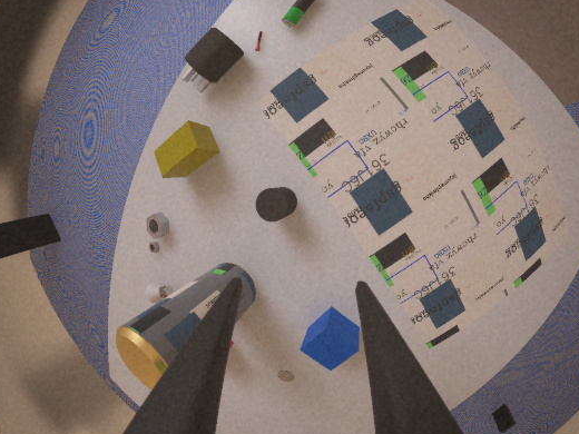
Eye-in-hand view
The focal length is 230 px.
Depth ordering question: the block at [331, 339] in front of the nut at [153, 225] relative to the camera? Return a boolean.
true
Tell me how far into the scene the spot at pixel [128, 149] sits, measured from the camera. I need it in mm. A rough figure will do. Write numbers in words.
one thousand two hundred eighty-five millimetres
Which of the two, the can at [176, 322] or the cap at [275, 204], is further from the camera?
the cap
